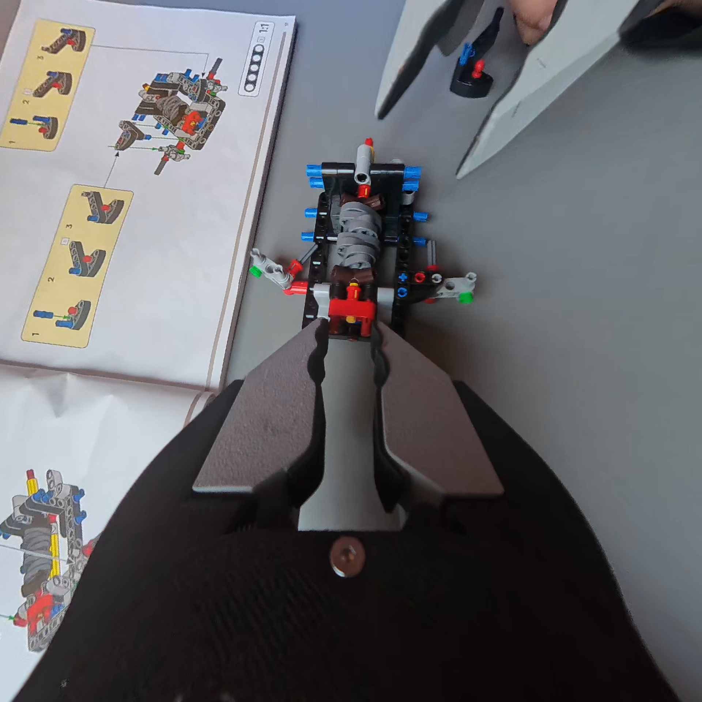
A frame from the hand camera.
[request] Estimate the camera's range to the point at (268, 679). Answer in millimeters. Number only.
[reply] 38
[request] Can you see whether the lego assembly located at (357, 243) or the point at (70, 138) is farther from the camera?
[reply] point at (70, 138)
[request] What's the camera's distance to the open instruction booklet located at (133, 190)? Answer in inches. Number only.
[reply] 7.2
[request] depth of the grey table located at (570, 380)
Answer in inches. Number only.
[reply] 6.3
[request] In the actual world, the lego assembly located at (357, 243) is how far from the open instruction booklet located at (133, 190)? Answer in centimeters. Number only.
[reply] 15.0
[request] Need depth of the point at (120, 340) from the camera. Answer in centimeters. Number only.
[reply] 16.6
